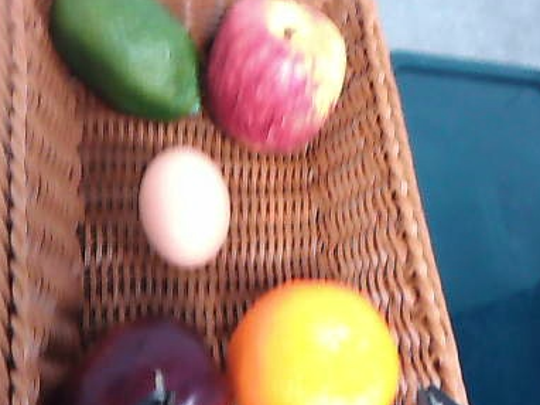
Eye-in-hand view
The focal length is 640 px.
[INFO] closer to viewer the surface at (226, 118) vs the surface at (50, 194): surface at (50, 194)
[INFO] distance between the brown woven wicker basket at pixel (388, 241) and the surface at (513, 24) (cm): 27.9
[INFO] est. distance the surface at (173, 366) to the pale egg at pixel (184, 204) (cm): 8.3
[INFO] excess range of the surface at (513, 24) relative to the pale egg at pixel (184, 204) (cm): 21.1
[INFO] the brown woven wicker basket at pixel (388, 241) observed depth (cm): 32.6
[INFO] sensor-to-surface at (173, 366) distance (cm): 24.6
[INFO] range to the surface at (399, 300) (cm): 31.4
[INFO] distance from camera to the surface at (118, 207) (cm): 33.3
